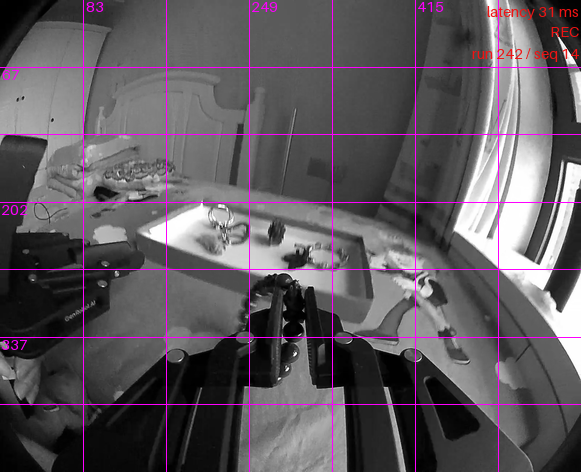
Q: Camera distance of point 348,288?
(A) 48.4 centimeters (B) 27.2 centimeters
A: B
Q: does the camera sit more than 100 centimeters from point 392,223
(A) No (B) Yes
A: A
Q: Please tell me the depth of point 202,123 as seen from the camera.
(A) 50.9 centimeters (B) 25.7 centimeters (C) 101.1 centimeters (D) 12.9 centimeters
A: C
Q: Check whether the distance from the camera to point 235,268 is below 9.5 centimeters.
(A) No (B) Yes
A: A
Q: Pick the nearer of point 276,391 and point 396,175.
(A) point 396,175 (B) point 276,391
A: B
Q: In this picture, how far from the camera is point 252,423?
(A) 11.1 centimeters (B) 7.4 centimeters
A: A
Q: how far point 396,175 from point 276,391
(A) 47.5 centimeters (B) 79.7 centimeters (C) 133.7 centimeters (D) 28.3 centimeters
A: B
